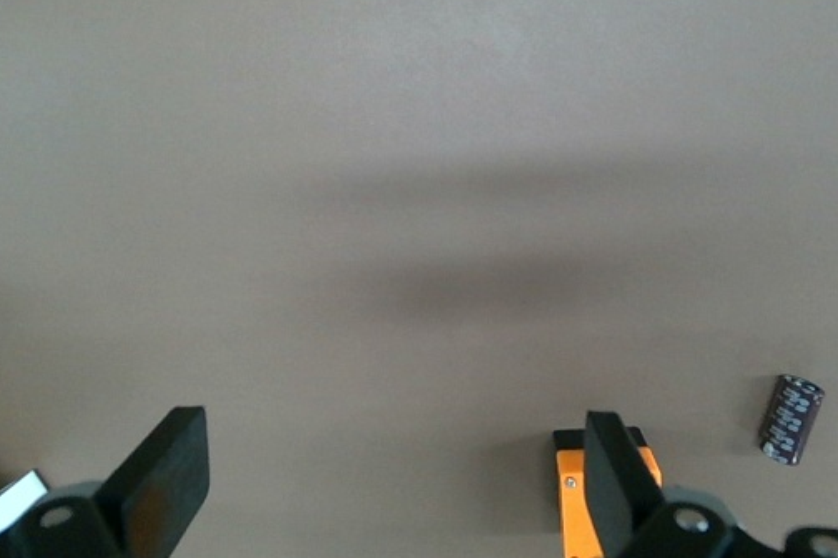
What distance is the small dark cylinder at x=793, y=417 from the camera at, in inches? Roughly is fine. 19
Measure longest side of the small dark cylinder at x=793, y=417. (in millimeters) 67
